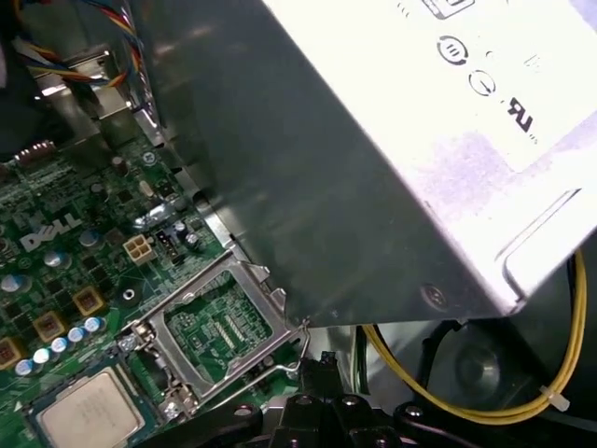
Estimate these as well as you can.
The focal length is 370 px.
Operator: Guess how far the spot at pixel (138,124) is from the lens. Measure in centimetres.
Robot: 20.0 cm
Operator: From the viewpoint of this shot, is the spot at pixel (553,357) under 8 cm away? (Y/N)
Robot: N
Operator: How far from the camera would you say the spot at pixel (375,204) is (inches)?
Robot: 2.7 in
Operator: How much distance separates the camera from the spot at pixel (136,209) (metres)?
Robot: 0.188 m
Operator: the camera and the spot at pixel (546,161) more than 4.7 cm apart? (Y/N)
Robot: Y
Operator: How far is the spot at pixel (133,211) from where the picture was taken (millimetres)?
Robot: 187 mm
